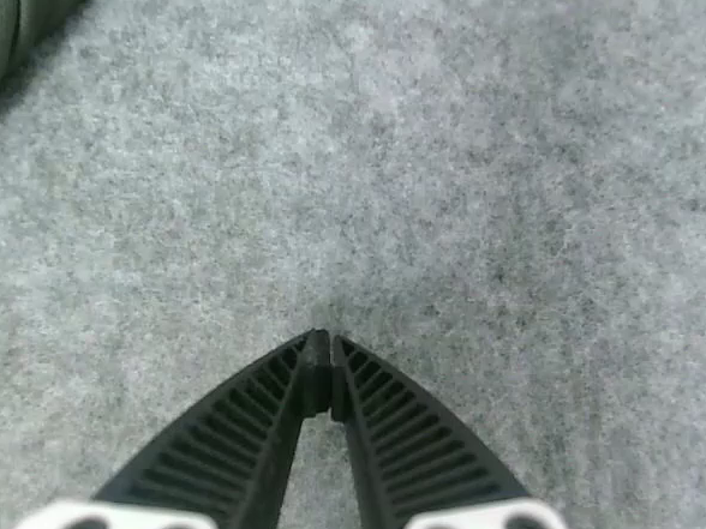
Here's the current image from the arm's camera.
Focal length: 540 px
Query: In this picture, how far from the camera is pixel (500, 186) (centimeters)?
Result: approx. 14 centimeters
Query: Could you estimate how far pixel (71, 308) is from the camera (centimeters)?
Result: approx. 14 centimeters
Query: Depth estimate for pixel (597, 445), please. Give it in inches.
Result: approx. 5 inches
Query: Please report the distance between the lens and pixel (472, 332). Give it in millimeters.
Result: approx. 139 millimeters
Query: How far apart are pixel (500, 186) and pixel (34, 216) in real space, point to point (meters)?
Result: approx. 0.12 meters
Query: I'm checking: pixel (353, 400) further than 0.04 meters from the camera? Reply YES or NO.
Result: YES
